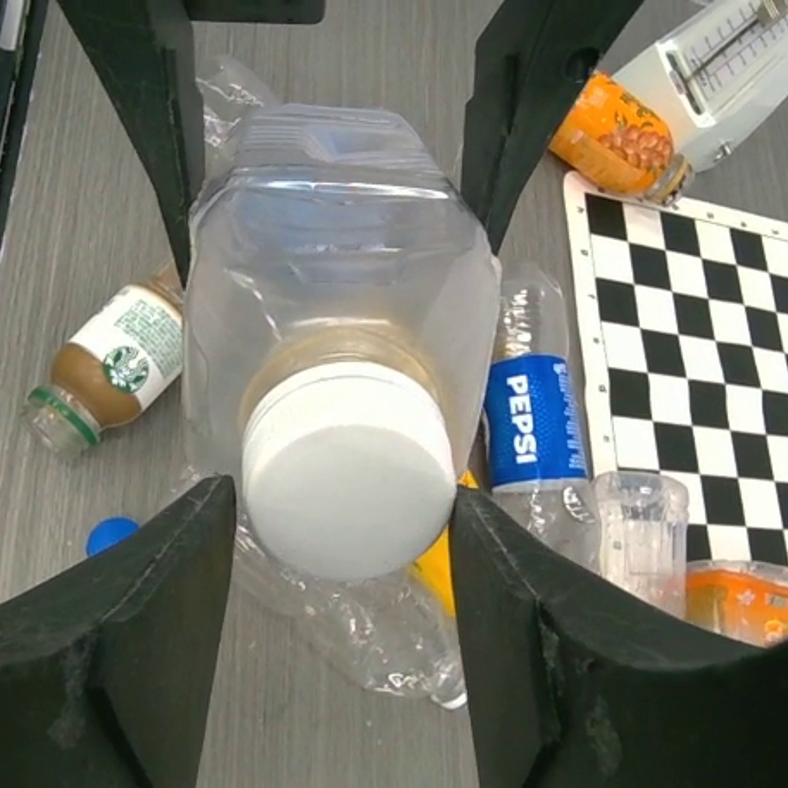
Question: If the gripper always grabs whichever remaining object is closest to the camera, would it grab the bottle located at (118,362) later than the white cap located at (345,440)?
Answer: yes

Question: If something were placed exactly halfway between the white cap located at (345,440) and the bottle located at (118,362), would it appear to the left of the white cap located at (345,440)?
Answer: yes

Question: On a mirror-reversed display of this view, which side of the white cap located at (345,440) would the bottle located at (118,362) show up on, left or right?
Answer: right

